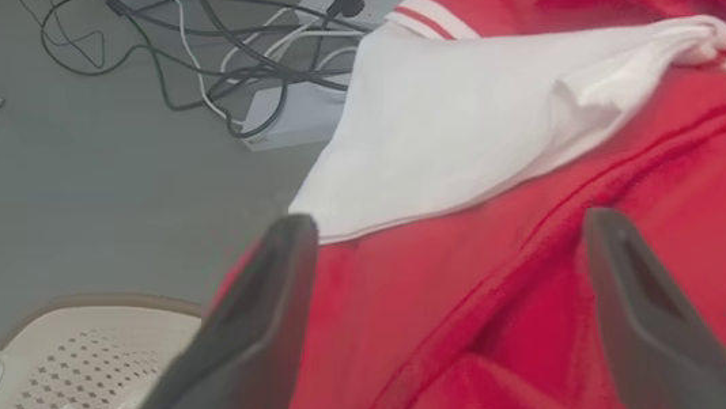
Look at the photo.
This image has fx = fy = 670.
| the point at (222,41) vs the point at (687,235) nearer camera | The point at (687,235) |
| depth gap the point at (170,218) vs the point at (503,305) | 0.808 m |
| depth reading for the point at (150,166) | 1.025 m |
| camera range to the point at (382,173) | 0.201 m |
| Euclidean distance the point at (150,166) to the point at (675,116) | 0.954 m |
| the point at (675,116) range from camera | 0.150 m |
